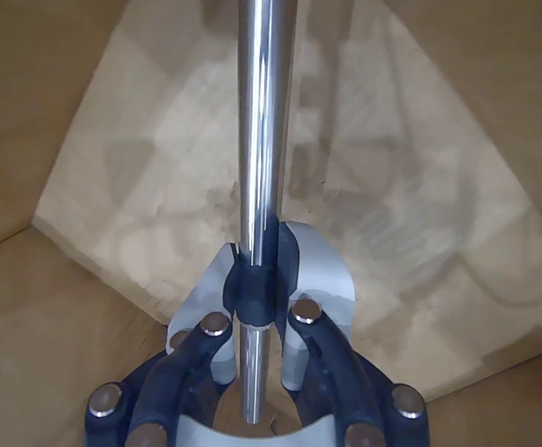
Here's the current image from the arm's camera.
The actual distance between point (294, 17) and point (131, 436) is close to 11 cm.
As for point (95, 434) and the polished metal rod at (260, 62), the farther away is the polished metal rod at (260, 62).
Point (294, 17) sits 8 cm from the camera.
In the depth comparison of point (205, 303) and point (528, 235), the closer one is point (205, 303).
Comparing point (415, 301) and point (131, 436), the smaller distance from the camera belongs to point (131, 436).
